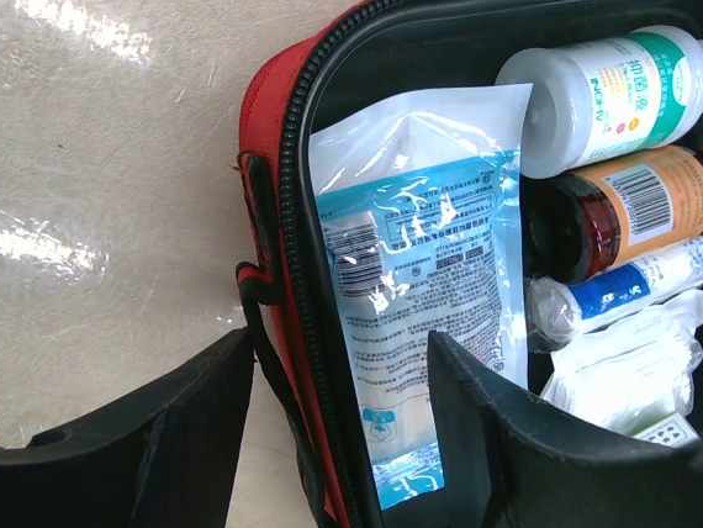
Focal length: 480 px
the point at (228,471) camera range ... 12 cm
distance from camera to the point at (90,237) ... 17 cm
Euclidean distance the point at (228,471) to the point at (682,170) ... 19 cm
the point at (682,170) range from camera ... 18 cm
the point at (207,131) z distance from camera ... 17 cm
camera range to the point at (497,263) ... 19 cm
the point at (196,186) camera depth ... 17 cm
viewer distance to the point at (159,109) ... 16 cm
